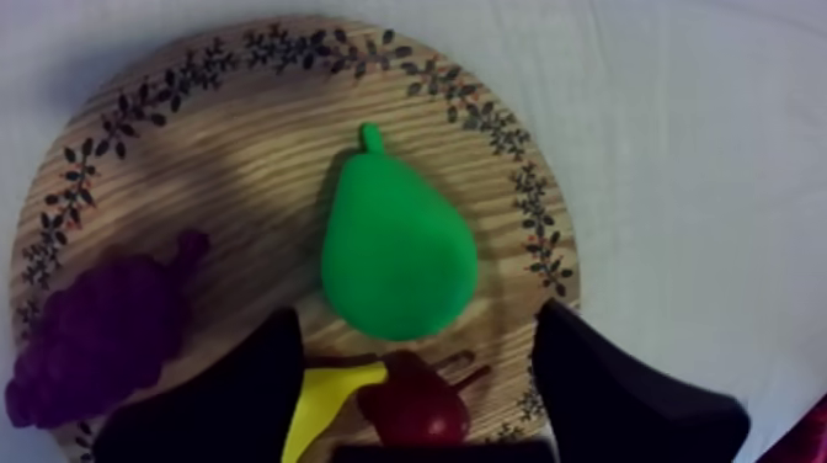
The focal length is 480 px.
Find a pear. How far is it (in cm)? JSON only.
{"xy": [400, 248], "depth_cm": 19.6}
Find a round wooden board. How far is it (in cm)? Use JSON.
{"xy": [208, 142], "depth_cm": 21.2}
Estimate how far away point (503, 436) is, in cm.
28.6
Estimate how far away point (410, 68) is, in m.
0.238
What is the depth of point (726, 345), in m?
0.373
